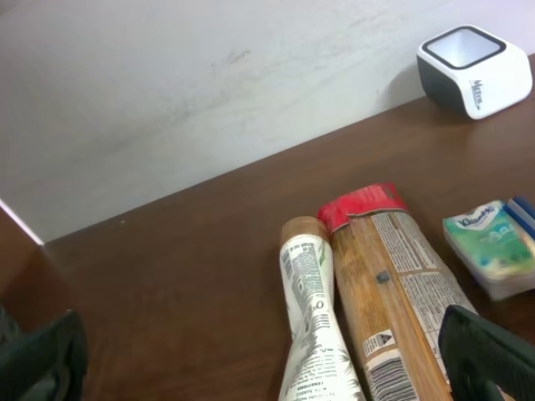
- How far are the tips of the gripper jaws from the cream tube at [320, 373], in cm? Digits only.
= 14.8
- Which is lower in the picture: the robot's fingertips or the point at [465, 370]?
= the point at [465, 370]
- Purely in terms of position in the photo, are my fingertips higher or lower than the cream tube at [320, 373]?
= higher
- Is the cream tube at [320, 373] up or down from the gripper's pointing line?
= down
